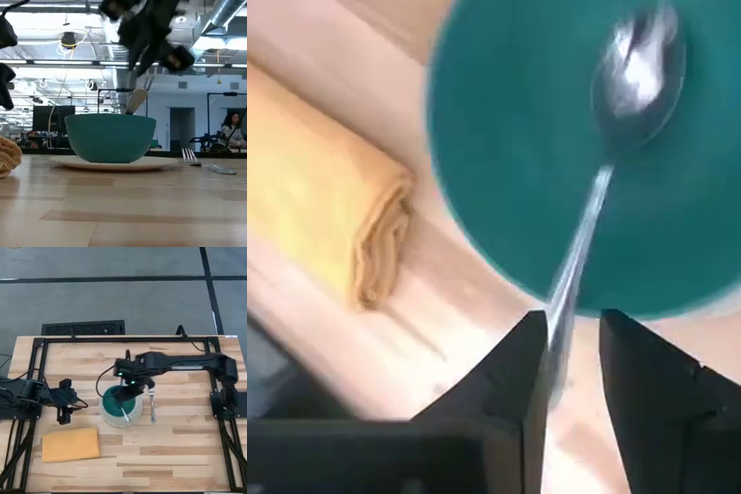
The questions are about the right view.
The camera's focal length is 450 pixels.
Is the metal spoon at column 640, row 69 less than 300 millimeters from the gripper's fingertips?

yep

